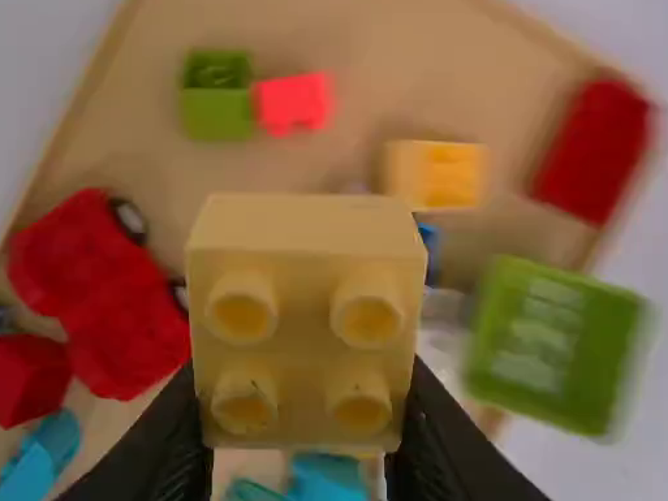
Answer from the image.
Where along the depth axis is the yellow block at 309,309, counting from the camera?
6.7 cm
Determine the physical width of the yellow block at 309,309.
3.1 cm
